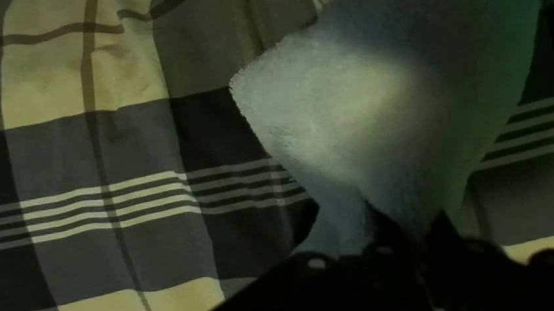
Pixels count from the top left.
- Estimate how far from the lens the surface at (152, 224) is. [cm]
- 40.0 cm
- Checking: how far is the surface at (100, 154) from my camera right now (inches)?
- 15.6 in
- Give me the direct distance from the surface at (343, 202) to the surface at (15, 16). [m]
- 0.390 m
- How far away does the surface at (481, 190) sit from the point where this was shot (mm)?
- 335 mm
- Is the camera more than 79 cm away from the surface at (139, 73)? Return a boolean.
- False
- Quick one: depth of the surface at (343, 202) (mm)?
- 163 mm
